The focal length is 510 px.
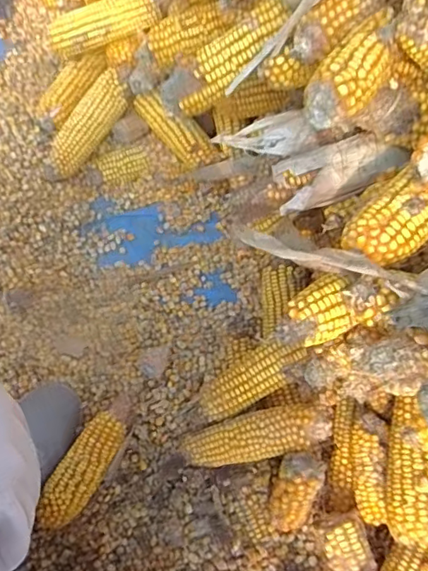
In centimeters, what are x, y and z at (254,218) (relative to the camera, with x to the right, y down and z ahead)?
(3.8, -6.3, 49.6)

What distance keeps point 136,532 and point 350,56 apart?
49.8cm

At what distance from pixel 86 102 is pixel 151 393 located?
399mm

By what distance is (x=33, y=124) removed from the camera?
0.724 metres

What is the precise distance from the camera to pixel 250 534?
51.7cm

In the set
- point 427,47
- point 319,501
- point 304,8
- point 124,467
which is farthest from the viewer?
point 124,467

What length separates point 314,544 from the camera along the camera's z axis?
497 millimetres

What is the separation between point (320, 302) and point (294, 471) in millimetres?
184

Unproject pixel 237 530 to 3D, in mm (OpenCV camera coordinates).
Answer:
(25, 264, 522)

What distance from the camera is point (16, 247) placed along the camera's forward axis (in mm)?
681

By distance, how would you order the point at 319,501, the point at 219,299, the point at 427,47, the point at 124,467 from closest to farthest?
the point at 427,47 < the point at 319,501 < the point at 124,467 < the point at 219,299

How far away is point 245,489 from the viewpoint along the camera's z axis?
536 mm

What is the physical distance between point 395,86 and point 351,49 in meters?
0.083

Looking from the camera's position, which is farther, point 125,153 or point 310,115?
point 125,153

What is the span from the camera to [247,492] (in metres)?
0.534

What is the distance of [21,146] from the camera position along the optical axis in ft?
2.329

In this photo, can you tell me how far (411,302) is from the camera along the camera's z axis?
1.122 feet

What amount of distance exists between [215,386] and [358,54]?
329 mm

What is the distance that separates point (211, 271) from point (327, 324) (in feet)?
1.026

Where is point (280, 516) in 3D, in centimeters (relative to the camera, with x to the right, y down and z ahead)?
(6.8, 23.6, 49.9)

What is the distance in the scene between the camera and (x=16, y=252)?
678 mm

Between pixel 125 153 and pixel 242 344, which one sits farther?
pixel 125 153

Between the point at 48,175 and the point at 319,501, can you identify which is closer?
the point at 319,501
